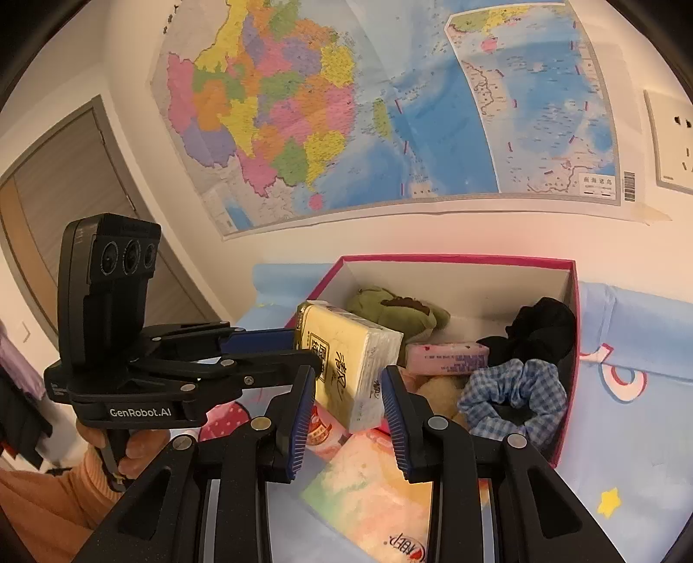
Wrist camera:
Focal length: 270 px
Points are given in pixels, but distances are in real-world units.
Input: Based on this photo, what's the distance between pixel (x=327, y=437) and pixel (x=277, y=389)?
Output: roughly 18.7cm
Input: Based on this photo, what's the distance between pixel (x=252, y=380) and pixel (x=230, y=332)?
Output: roughly 6.4cm
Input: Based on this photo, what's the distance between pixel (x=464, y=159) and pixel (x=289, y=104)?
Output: roughly 24.4cm
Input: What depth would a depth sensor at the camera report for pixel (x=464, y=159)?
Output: roughly 22.0cm
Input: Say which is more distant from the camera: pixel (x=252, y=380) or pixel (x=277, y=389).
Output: pixel (x=277, y=389)
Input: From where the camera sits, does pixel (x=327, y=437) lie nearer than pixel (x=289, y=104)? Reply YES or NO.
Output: YES
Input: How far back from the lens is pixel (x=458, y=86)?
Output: roughly 16.7cm
